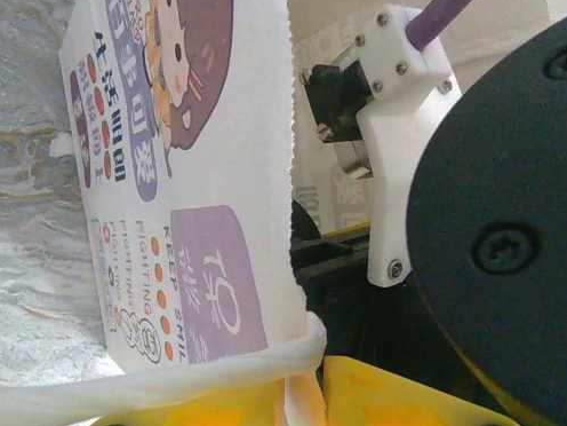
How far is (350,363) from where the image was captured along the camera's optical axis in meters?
0.08

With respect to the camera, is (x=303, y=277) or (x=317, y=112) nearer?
(x=303, y=277)

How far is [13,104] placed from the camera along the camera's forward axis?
0.968ft

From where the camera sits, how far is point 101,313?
1.018 feet

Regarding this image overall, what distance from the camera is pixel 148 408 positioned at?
2.69 inches

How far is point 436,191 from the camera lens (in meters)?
0.06

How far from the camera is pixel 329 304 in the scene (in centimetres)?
13.3

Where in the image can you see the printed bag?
(183,167)

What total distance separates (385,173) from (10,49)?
0.929 feet

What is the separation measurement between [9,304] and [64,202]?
0.07 metres

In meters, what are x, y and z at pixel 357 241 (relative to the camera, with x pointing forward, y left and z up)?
(0.153, -0.025, -0.010)

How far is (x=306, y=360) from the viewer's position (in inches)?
3.34

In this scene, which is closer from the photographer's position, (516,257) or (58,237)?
(516,257)

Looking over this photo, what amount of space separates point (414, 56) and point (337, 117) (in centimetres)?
2.9

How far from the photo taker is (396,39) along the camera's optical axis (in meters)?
0.13

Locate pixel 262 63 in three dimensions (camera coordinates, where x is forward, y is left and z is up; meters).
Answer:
(0.096, 0.004, 0.032)

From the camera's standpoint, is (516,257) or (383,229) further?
(383,229)
